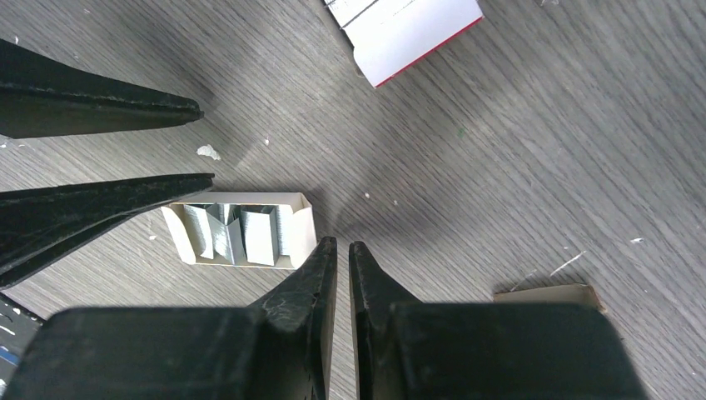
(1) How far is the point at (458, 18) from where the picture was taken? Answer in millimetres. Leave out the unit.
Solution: 95
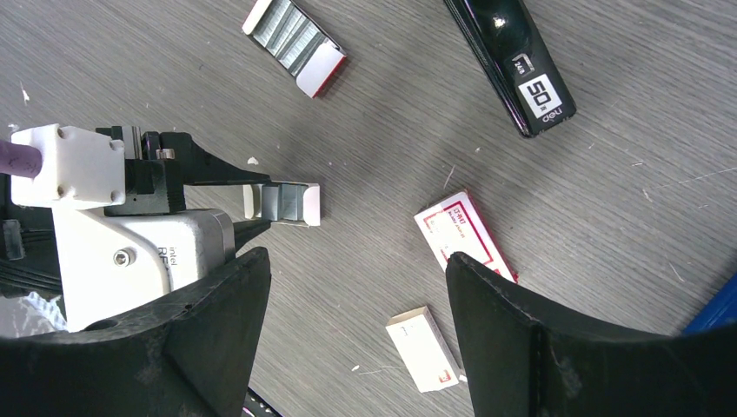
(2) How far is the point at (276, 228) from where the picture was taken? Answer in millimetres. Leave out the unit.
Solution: 301
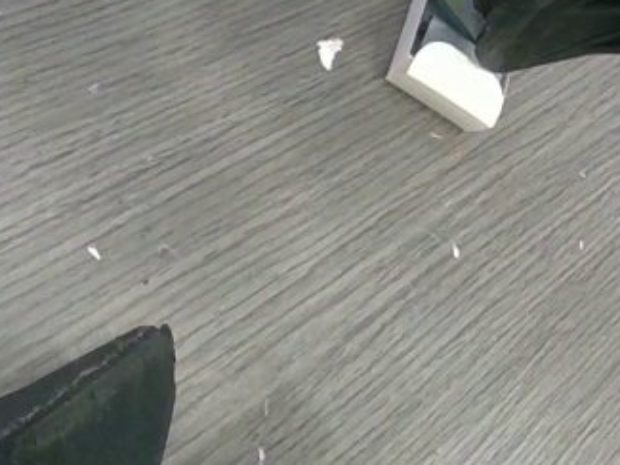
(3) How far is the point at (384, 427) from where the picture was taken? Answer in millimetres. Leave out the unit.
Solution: 197
